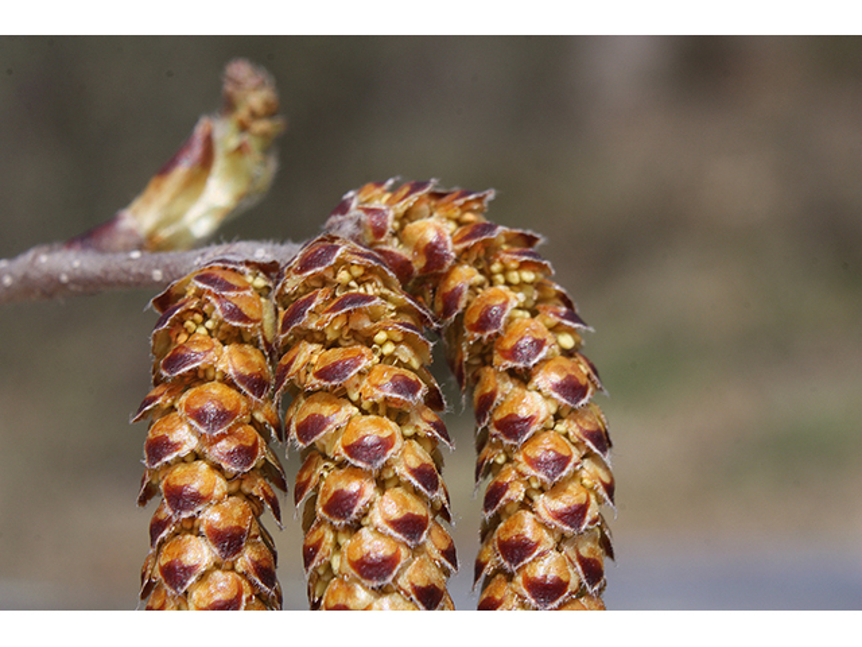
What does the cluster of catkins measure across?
approx. 2.2 centimeters
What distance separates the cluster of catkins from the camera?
approx. 4.9 centimeters
